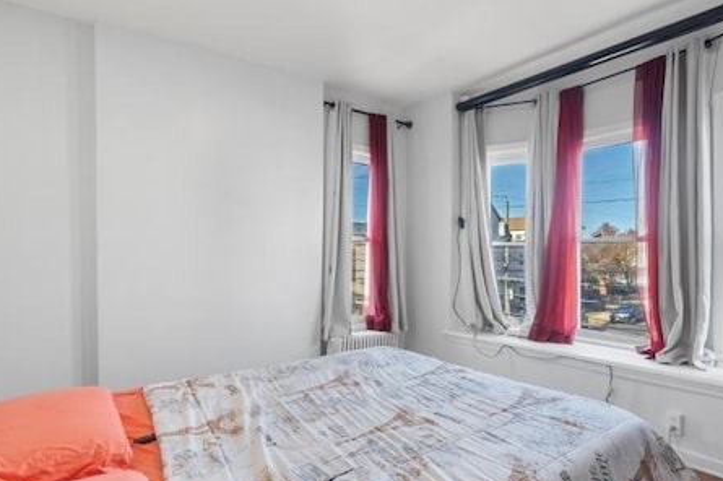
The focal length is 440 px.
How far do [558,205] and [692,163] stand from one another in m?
0.94

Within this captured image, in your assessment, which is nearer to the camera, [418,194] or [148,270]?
[148,270]

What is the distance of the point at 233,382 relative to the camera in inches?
88.0

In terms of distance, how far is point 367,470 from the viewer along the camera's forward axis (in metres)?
1.36

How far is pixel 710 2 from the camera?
2398 mm

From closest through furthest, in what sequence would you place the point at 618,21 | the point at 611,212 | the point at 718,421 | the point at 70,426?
the point at 70,426 < the point at 718,421 < the point at 618,21 < the point at 611,212

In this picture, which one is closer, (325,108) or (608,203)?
(608,203)

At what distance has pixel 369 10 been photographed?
2.72 metres

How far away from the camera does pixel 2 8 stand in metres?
2.83

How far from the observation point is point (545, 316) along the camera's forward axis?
335 cm

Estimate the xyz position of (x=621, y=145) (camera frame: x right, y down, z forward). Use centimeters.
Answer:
(196, -71, 313)

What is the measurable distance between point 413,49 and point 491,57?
608mm

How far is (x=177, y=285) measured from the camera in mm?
3197

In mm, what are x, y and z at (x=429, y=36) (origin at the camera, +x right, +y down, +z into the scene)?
(483, -1388, 3006)

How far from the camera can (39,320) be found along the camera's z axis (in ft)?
9.34

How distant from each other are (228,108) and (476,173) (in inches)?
83.0

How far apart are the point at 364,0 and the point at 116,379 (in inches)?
110

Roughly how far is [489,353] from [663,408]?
1.34 meters

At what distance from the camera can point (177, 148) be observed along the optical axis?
10.6ft

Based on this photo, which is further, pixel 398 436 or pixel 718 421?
pixel 718 421

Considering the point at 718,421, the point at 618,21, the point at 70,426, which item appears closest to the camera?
the point at 70,426

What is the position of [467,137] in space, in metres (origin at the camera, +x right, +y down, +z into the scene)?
(0.99, -0.95, 4.00)

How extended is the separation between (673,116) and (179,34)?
327 centimetres
